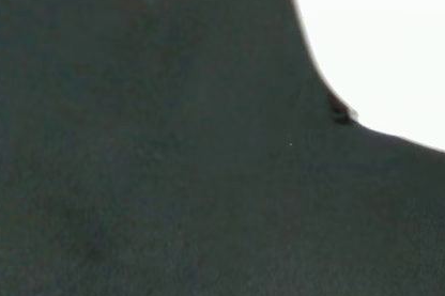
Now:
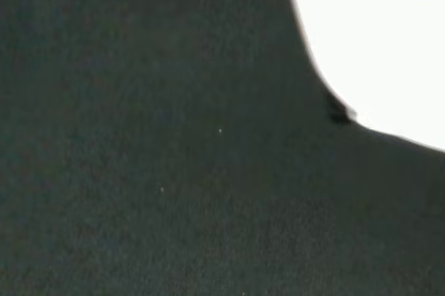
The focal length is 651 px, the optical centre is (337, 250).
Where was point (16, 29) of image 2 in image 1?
[188, 16]
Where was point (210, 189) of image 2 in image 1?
[329, 143]
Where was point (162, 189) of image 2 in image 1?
[291, 143]
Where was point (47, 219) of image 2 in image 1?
[201, 164]
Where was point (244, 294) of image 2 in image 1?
[351, 227]
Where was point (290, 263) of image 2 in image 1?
[389, 203]
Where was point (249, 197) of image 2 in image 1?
[360, 150]
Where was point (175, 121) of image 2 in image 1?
[306, 89]
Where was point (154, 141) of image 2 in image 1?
[288, 105]
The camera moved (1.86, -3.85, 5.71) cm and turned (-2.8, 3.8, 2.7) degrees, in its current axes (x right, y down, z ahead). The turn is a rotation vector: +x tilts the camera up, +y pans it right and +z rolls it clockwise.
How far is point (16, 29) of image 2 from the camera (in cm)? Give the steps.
In image 1: (188, 16)
Lens distortion: small
Without the rotation = (188, 16) rotated by (2.8, -3.8, -2.7) degrees = (126, -17)
Shift in x = 126 − 16 = 110 px
Pixels from centre = 126 − 337 = -211 px
Depth = (focal length × move right − pixels from centre × move ahead) ÷ shift = (651 × 1.86 − (-211) × 5.71) ÷ 110 = (1210.86 − (-1204.81)) ÷ 110 = 2415.67 ÷ 110 = 22.0 cm
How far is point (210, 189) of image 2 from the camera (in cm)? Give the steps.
In image 1: (329, 143)
Lens distortion: small
Without the rotation = (329, 143) rotated by (2.8, -3.8, -2.7) degrees = (280, 111)
Shift in y = 111 − 189 = -78 px
Pixels from centre = 111 − 250 = -139 px
Depth = (focal length × move down − pixels from centre × move ahead) ÷ shift = (651 × (-3.85) − (-139) × 5.71) ÷ (-78) = (-2506.35 − (-793.69)) ÷ (-78) = -1712.66 ÷ (-78) = 22.0 cm
